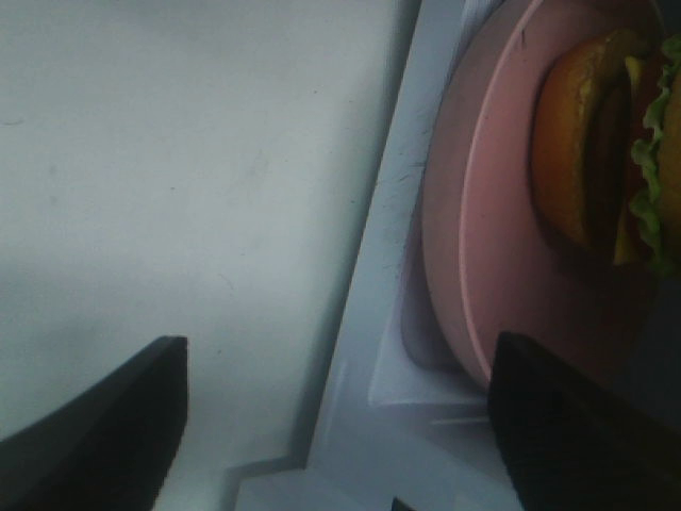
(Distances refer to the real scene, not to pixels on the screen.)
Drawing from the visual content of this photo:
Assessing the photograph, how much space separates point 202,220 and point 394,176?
0.088 metres

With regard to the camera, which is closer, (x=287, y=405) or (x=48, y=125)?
(x=48, y=125)

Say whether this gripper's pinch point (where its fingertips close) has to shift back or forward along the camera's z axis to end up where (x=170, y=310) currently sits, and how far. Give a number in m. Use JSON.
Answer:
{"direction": "forward", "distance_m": 0.093}

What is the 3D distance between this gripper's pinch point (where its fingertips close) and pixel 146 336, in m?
0.117

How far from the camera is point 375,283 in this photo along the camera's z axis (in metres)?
0.238

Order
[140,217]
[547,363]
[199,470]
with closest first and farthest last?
[547,363] < [140,217] < [199,470]

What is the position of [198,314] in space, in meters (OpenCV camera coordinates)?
(-0.059, 0.033, 0.221)

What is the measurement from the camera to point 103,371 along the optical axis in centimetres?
20.1

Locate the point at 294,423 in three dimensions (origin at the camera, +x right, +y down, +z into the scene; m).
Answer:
(-0.023, 0.093, 0.263)

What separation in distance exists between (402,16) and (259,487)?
0.226 metres

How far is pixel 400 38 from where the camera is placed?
0.266 meters

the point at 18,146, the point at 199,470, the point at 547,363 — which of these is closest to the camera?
the point at 547,363

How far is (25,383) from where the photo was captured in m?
0.185

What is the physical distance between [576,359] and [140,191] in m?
0.253

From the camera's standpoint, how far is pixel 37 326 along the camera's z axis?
18.5 centimetres

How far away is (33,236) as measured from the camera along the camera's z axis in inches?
7.06

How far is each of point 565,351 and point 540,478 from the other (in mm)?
227

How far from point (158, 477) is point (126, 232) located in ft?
0.377

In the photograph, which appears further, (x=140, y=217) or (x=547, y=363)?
(x=140, y=217)

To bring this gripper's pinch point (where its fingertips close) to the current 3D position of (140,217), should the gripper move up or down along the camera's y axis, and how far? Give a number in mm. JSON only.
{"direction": "up", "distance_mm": 38}

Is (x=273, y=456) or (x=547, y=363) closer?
(x=547, y=363)

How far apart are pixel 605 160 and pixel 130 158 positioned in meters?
0.217

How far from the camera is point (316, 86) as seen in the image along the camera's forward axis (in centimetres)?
23.9

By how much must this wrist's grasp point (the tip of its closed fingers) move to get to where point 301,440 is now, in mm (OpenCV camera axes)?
(-20, 72, 148)

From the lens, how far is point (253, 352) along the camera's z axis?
0.242 m

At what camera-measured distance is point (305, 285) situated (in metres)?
0.253

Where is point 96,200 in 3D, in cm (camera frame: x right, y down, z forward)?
(-8.7, -1.2, 19.0)
